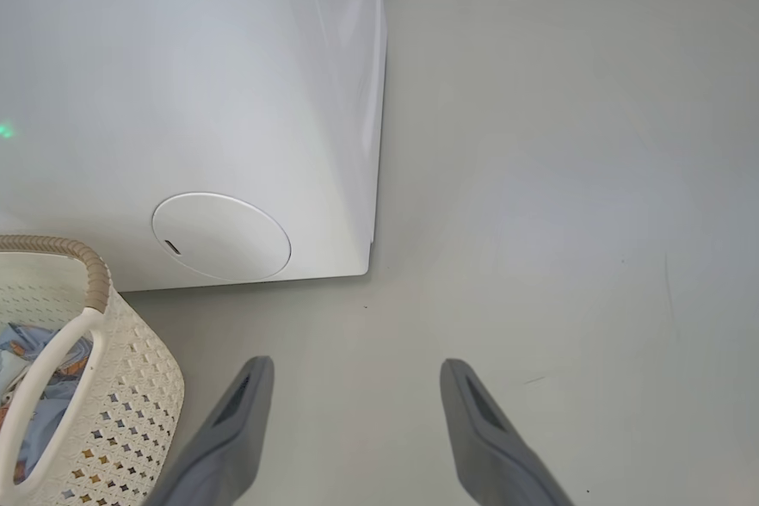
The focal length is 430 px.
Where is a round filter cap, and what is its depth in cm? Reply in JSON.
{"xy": [221, 237], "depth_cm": 31.8}
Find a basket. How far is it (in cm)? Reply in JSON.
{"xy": [137, 397], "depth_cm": 28.4}
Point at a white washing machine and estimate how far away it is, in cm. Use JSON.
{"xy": [137, 120], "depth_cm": 23.4}
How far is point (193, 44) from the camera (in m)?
0.19
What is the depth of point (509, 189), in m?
0.40
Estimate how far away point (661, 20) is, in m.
0.48
